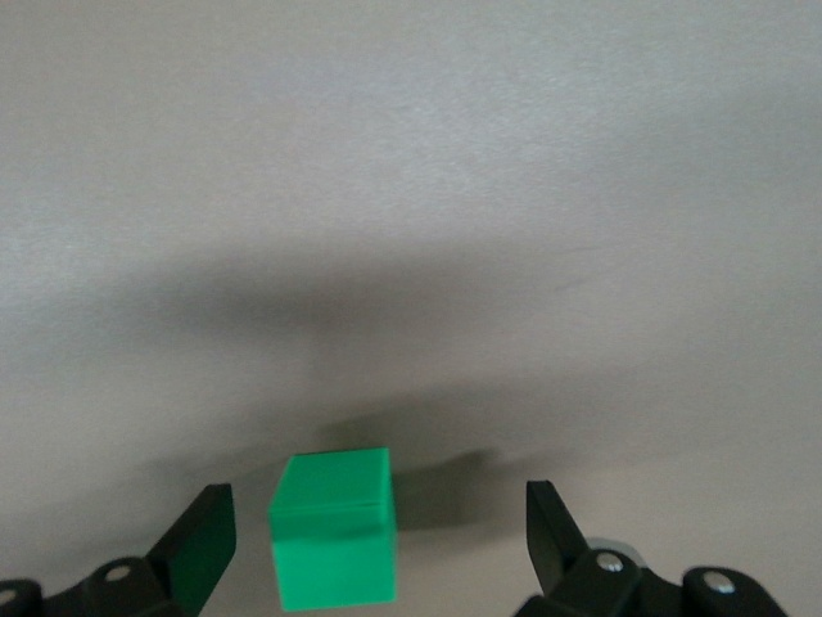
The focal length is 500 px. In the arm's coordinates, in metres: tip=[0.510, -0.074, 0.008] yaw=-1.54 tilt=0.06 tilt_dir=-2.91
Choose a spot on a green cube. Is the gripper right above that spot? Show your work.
Green cube: pixel (332, 521)
Going straight down, the gripper lands at: (381, 491)
Offset right in the image ~ -0.013 m
Offset up in the image ~ 0.003 m
Image right, in the arm's axes = (cos(yaw), sin(yaw)) = (cos(-1.54), sin(-1.54)) = (0.031, -1.000)
Image up, in the arm's axes = (-sin(yaw), cos(yaw)) = (1.000, 0.031)
Move = offset right * image right + offset up * image up = -0.013 * (0.031, -1.000) + 0.003 * (1.000, 0.031) = (0.003, 0.013) m
Goal = tip + move = (0.510, -0.074) + (0.003, 0.013) = (0.513, -0.061) m
Length of the move = sqrt(0.003**2 + 0.013**2) = 0.013 m
Lined up (within 0.02 m)? 0.013 < 0.02, so yes
